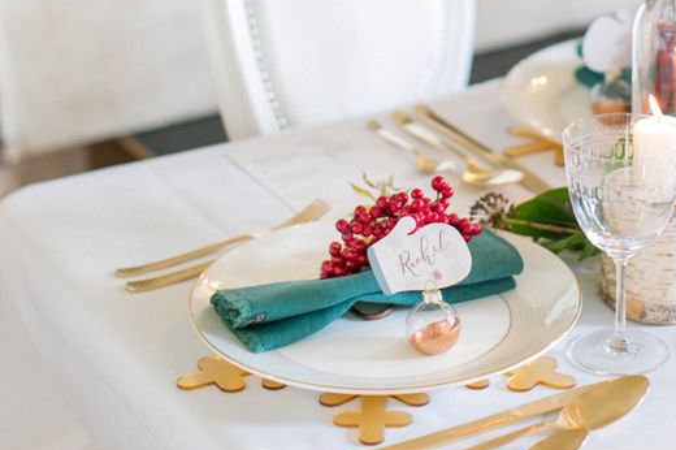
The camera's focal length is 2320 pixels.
Calculate the distance from pixel column 572, row 349 to the gold spoon at pixel column 568, row 418.
0.10 meters
how far between the teal velvet napkin at pixel column 339, row 293 and the white dinner plate at pixel column 385, row 337
0.05 meters
What depth does the camera see the white dinner plate at pixel column 385, row 337 at?
1.66 meters
Find out if pixel column 572, row 349 is farther than 3.6 meters from the camera
no
